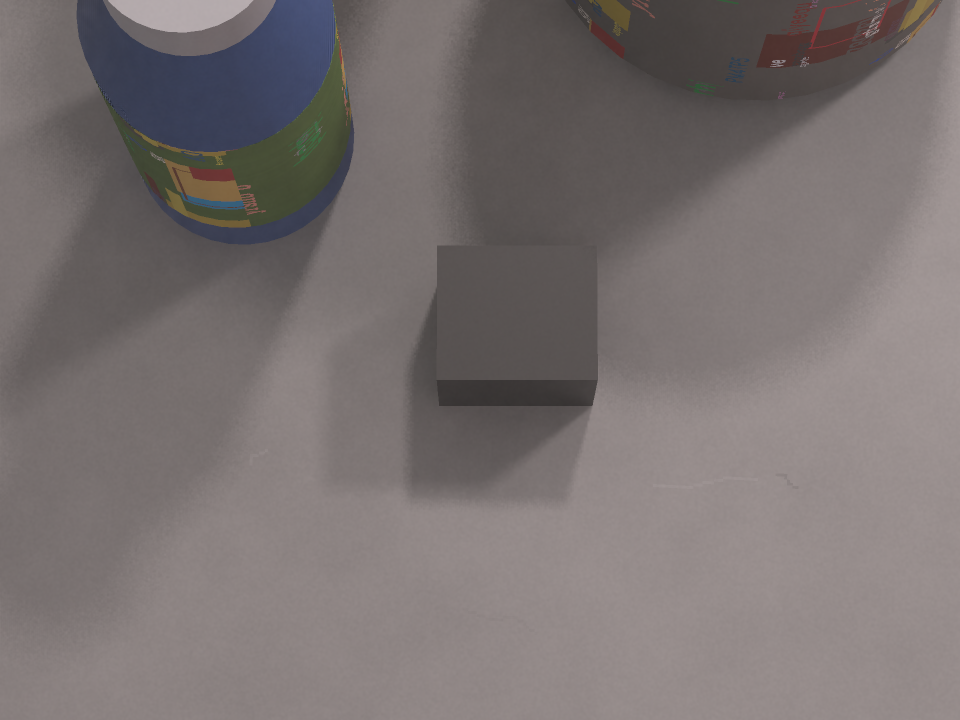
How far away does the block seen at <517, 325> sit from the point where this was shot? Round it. 0.55 m
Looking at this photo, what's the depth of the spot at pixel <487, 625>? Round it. 0.57 m
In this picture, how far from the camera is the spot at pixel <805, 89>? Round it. 0.57 m
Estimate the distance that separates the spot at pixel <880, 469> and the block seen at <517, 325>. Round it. 0.08 m
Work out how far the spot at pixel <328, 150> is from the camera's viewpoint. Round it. 0.55 m
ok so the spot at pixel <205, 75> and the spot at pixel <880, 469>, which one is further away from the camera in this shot the spot at pixel <880, 469>
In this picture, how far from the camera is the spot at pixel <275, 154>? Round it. 0.52 m
